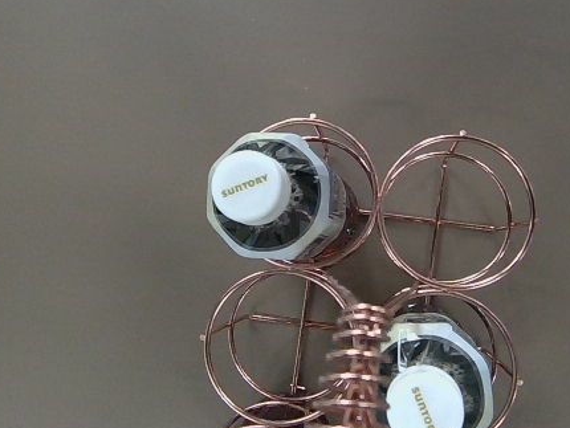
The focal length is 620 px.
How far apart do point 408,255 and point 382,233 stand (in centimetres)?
5.8

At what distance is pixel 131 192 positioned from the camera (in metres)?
0.48

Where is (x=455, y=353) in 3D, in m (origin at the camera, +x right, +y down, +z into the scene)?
(0.074, 0.060, 0.265)

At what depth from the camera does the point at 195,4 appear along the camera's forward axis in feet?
1.60

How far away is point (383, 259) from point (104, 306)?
0.21 metres

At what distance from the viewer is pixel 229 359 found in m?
0.46

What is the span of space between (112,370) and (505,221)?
1.026 feet

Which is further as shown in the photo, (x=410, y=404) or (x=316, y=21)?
(x=316, y=21)

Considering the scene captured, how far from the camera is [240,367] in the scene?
1.496ft

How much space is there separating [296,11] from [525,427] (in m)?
0.35

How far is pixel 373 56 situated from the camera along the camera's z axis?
46.1cm

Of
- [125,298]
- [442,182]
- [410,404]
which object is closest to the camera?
[410,404]

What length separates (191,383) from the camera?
0.47 meters

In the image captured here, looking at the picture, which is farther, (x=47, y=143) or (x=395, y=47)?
(x=47, y=143)

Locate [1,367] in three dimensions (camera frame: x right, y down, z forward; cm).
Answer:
(-21.7, 11.8, 49.1)

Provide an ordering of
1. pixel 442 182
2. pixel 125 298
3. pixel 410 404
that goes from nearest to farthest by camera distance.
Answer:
pixel 410 404 → pixel 442 182 → pixel 125 298

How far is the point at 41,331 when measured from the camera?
1.601 feet

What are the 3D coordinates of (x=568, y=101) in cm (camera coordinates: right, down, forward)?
(20.6, -8.2, 43.6)

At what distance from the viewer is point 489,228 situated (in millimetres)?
436

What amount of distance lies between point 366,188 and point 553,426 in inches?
8.33

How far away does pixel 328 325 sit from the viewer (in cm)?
44.8

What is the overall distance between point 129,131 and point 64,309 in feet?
0.48

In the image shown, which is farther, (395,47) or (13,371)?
(13,371)
